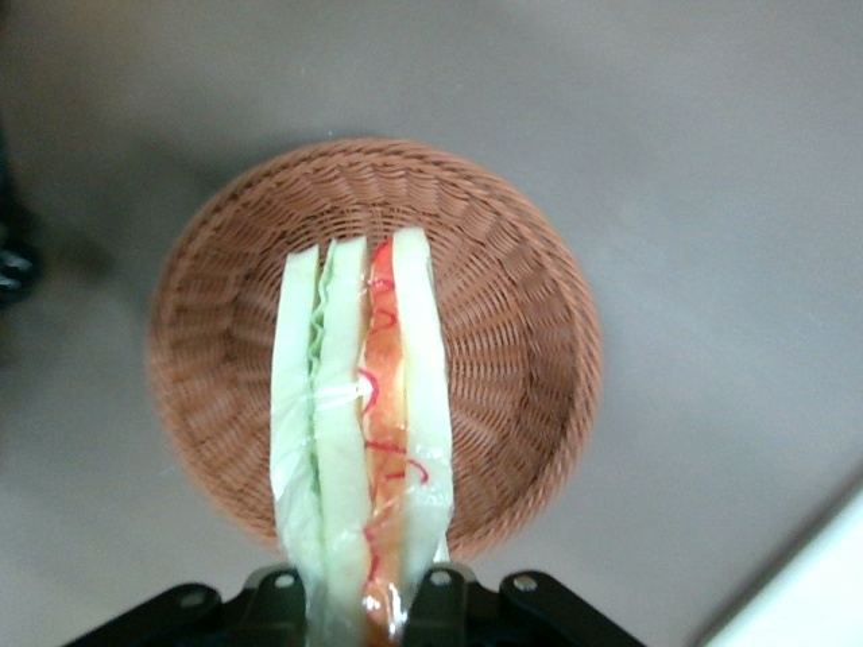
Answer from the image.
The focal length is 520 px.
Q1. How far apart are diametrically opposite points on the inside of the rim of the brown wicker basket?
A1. 269 millimeters

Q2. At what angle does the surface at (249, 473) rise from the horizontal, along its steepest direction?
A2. 53°

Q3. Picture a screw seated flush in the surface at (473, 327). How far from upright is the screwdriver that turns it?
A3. 8°

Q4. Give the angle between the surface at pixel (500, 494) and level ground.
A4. 54°

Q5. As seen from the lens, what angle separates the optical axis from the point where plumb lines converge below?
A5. 13°

